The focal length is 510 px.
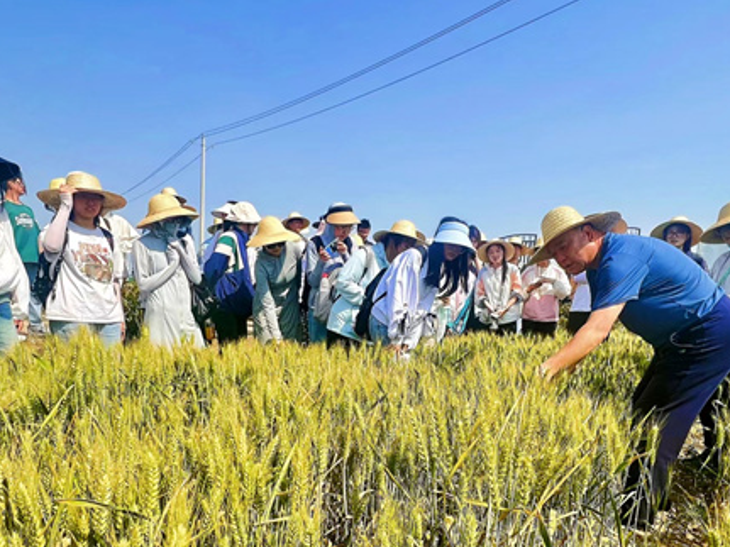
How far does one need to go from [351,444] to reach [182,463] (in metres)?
0.49

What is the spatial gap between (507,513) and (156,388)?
1.47m

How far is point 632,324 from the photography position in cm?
284

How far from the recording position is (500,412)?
168 cm

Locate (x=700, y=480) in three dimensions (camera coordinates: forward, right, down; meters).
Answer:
(3.06, 1.94, 1.20)

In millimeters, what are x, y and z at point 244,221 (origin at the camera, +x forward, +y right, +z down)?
(6049, -1460, -633)

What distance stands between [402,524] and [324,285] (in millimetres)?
4854

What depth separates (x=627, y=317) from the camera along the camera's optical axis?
2817 mm

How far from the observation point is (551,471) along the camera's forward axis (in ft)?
4.59

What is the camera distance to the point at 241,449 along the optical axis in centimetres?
122

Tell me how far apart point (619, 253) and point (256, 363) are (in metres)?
1.85

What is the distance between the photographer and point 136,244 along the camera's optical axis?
4.40m

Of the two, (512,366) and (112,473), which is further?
(512,366)

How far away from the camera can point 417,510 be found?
1199 millimetres

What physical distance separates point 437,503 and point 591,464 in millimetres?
500

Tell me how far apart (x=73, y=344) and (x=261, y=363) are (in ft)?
3.16

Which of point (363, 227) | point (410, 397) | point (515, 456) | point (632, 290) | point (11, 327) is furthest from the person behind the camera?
point (363, 227)

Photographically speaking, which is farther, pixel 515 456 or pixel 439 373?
pixel 439 373

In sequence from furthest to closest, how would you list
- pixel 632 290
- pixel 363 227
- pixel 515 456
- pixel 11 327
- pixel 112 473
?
pixel 363 227 > pixel 11 327 > pixel 632 290 > pixel 515 456 > pixel 112 473

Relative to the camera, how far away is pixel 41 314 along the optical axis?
6500 mm

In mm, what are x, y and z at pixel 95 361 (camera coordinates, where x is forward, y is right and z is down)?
(2186, -1192, 390)

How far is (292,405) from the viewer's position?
181 centimetres

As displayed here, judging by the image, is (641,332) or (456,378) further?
(641,332)
